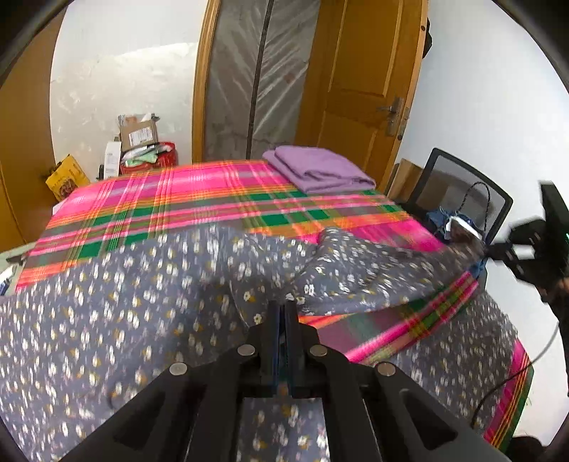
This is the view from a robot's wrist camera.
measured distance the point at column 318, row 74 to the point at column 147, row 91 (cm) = 110.5
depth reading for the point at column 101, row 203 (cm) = 30.0
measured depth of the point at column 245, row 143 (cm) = 150.9
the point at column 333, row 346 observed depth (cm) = 18.2
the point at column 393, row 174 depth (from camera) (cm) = 103.8
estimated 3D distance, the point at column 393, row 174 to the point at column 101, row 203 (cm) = 125.1
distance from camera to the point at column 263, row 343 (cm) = 8.3
